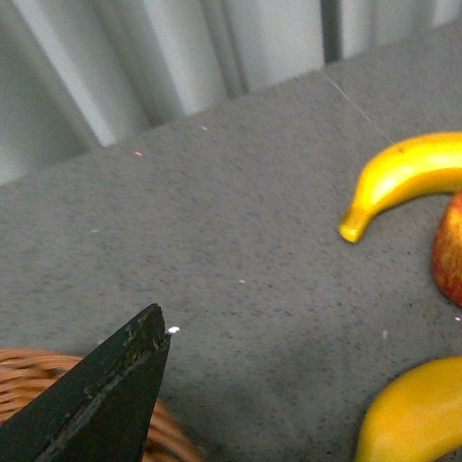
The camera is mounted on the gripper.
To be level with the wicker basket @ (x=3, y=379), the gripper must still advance 39 mm.
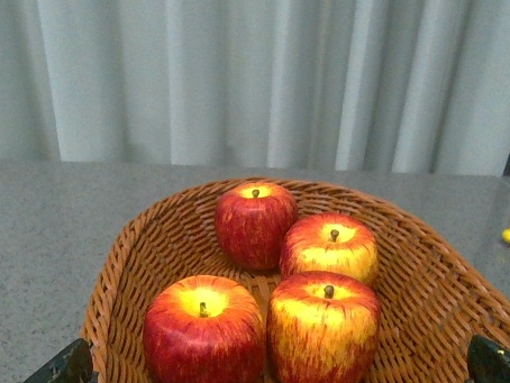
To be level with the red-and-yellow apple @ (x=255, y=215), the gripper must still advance 232 mm.
